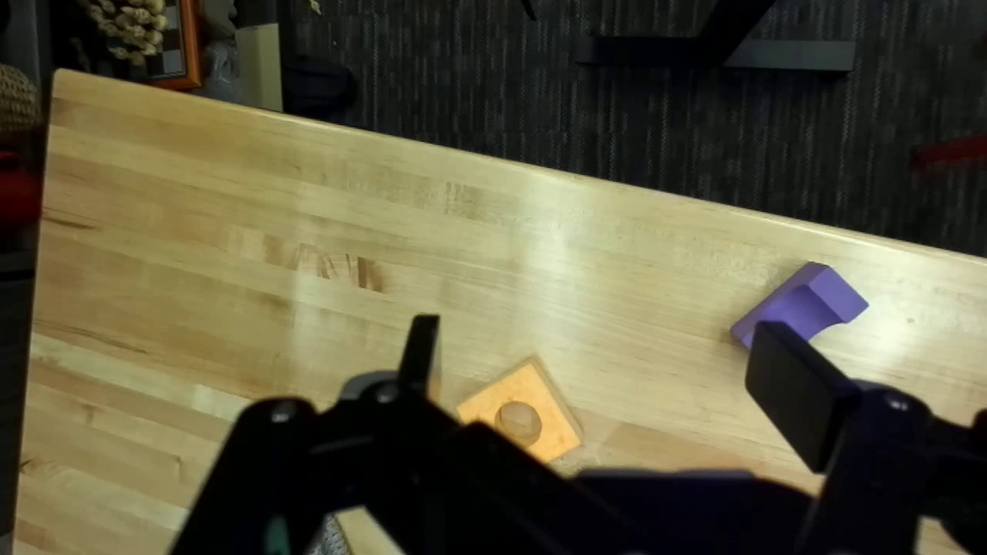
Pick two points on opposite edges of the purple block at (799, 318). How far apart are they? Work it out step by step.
Real size ≈ 3.9 cm
Endpoints: (776, 290), (813, 335)
Size in pixels = sqrt((813 - 776)^2 + (335 - 290)^2) = 58 px
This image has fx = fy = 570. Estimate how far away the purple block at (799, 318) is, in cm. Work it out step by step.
Distance from the camera = focal length * real size / size in pixels = 570 * 3.9 / 58 = 38.3 cm
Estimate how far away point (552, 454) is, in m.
0.449
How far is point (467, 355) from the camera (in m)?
0.482
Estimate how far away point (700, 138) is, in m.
1.275
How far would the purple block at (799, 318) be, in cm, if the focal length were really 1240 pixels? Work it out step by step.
Distance from the camera = focal length * real size / size in pixels = 1240 * 3.9 / 58 = 83.4 cm
